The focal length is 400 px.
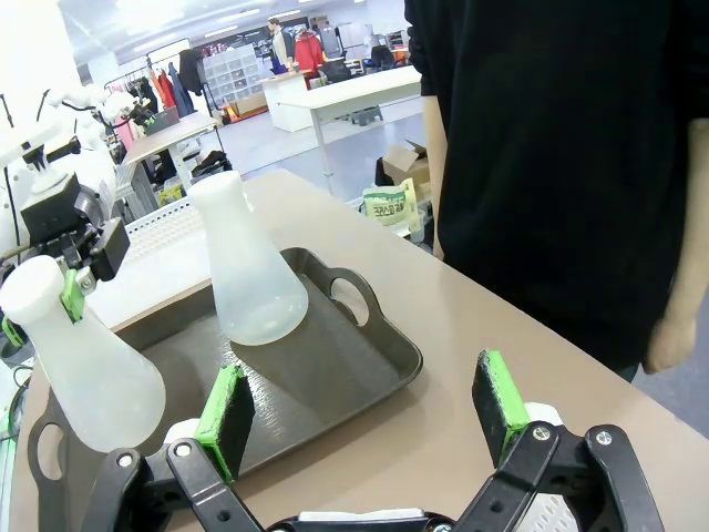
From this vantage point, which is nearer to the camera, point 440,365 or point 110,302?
point 440,365

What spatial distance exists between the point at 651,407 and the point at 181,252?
68.9cm

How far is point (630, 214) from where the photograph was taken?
0.299 meters

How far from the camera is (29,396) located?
0.415 meters

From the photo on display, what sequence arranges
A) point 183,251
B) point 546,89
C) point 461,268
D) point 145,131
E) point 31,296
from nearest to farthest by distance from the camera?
1. point 31,296
2. point 546,89
3. point 461,268
4. point 183,251
5. point 145,131

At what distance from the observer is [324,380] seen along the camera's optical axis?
13.78 inches

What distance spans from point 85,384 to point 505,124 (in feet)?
1.415

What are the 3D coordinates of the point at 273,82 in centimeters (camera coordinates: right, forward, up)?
(-117.2, 518.6, 272.3)

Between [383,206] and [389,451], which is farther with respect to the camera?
[383,206]

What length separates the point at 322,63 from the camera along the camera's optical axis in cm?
559.6

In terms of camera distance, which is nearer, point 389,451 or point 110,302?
point 389,451

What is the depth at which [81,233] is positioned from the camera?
27.7 centimetres

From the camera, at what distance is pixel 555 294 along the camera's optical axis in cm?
38.9

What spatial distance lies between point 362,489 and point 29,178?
0.399 metres

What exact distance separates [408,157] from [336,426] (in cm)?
218.2

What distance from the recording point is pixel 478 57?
1.121 feet

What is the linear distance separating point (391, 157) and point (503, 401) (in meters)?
2.395

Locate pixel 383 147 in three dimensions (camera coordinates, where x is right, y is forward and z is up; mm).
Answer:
(286, 3897, 1268)

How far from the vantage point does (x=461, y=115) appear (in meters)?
0.394

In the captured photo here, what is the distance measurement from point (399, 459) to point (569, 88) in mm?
331

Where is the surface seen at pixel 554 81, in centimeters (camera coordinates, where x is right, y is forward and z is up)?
(17.2, 28.9, 16.6)

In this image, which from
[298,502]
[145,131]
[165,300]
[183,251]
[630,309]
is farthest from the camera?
[145,131]

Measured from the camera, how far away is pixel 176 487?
8.3 cm
